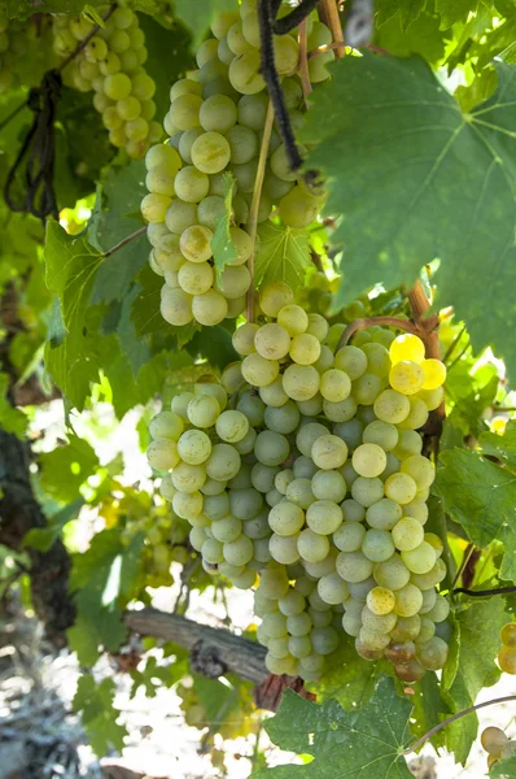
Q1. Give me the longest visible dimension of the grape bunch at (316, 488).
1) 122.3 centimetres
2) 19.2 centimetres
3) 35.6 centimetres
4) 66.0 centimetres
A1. 2

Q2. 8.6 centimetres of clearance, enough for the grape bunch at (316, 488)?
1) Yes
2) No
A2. 2

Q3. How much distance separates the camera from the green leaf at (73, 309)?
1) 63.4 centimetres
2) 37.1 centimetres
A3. 1

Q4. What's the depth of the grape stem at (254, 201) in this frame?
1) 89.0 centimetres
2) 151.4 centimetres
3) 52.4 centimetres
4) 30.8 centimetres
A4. 3

